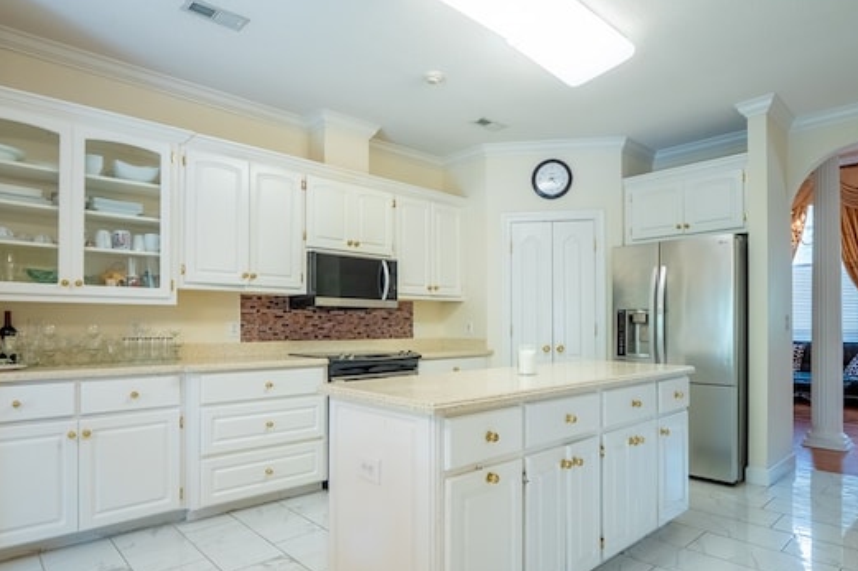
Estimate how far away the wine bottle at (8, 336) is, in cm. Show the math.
Edges: (8, 310), (9, 361)
Real span ≈ 26.8 cm
Apparent span = √((9 − 8)² + (361 − 310)²) = 51 px
Focal length ≈ 530 px
Depth = focal length × real span ÷ apparent span = 530 × 26.8 ÷ 51 = 278.5 cm
